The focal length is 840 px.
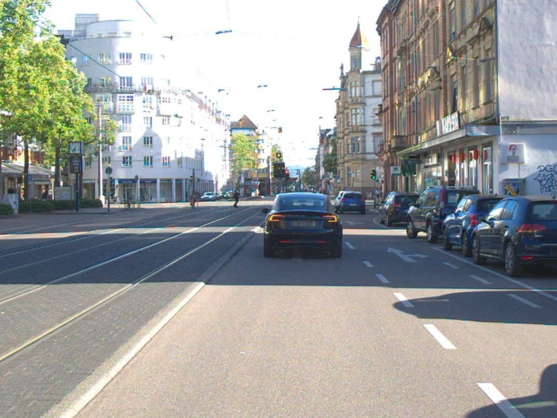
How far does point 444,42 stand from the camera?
46.4 meters

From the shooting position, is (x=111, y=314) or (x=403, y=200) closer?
(x=111, y=314)

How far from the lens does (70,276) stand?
1544 centimetres

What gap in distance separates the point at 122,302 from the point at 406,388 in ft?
19.1

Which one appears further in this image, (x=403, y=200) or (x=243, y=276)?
(x=403, y=200)

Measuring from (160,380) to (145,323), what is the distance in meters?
2.76

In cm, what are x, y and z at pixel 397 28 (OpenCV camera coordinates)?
(979, -1421, 6824)

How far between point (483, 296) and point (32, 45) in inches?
2388

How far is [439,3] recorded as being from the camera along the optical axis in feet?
155

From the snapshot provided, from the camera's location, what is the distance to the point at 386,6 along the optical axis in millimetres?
72615

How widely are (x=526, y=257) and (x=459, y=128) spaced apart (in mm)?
21567

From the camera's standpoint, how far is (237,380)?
734 cm

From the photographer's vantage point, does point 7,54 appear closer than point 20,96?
Yes

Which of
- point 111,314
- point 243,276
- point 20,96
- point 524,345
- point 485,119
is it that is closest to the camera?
point 524,345

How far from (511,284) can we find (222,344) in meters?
7.19

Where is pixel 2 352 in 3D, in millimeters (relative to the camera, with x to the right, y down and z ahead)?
(-2767, 1374, 8605)

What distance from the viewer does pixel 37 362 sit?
797cm

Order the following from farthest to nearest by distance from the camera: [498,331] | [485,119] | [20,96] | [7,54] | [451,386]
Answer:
[20,96]
[7,54]
[485,119]
[498,331]
[451,386]

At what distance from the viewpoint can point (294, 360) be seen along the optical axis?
8193 millimetres

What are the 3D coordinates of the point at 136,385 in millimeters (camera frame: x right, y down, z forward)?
(-1185, 1413, 7145)

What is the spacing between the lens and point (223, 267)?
16734 mm

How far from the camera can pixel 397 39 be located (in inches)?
2740

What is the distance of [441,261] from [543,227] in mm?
4013
